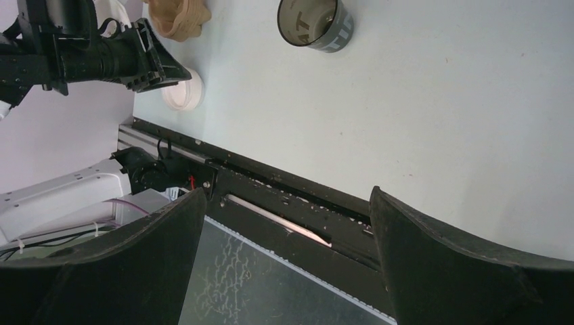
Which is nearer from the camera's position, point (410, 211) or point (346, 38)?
point (410, 211)

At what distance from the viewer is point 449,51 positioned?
0.363 m

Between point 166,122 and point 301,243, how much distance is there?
44.1 cm

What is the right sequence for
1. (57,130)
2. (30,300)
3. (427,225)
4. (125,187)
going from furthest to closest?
(57,130)
(125,187)
(427,225)
(30,300)

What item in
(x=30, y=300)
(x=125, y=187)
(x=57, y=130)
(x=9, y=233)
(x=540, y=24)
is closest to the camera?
(x=30, y=300)

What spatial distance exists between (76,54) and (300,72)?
316 millimetres

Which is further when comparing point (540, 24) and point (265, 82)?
point (265, 82)

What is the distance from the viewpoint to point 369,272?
43.3 centimetres

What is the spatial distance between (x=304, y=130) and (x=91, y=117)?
0.608m

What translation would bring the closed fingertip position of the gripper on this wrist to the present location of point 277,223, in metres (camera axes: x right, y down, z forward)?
(-0.019, 0.093, 0.375)

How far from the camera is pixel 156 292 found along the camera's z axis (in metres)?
0.093

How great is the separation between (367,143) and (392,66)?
111 mm

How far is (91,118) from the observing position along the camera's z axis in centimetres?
75.5

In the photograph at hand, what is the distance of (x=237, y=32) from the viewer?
0.556 m

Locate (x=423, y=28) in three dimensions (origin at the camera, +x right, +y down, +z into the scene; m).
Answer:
(0.175, -0.176, 0.378)

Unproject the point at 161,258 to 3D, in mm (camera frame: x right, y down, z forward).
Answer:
(-43, 32, 97)

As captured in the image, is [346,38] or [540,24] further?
[346,38]

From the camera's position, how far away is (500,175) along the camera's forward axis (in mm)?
341

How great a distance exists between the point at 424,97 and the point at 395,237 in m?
0.323

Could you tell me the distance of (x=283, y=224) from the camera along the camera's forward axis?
51.9 cm

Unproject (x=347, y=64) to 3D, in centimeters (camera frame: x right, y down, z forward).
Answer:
(8.7, -14.7, 43.8)

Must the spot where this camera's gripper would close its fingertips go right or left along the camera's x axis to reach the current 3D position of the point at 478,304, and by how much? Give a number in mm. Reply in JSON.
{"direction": "right", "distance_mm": 44}

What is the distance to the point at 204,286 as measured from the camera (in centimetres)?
64.9

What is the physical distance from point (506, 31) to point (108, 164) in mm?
622

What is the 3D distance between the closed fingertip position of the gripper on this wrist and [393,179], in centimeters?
30.1

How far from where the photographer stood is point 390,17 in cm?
39.9

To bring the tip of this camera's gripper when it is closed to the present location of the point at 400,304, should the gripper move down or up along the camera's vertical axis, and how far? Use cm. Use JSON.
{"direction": "down", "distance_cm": 3.6}
